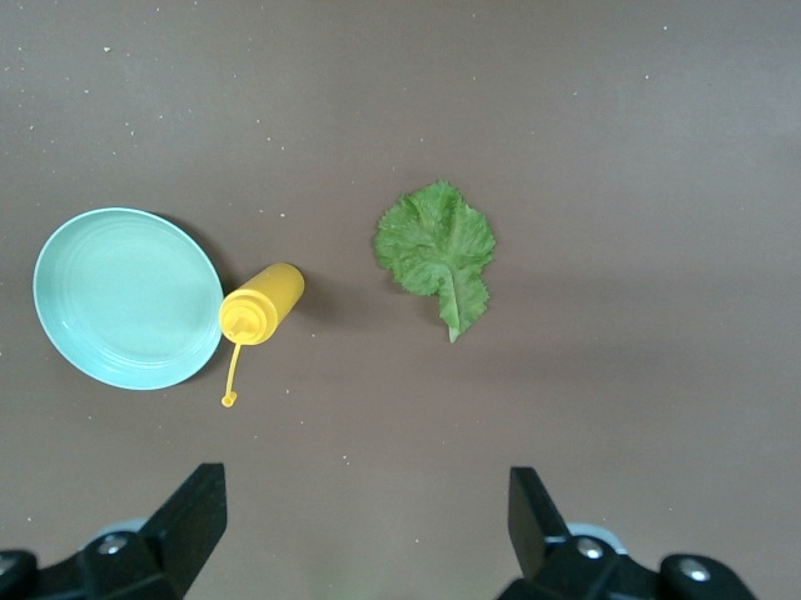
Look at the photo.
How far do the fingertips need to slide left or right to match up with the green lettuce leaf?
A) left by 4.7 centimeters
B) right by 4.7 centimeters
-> B) right by 4.7 centimeters
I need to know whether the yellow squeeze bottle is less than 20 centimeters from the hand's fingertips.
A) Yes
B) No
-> B) No
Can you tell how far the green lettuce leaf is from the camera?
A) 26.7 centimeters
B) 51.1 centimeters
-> B) 51.1 centimeters
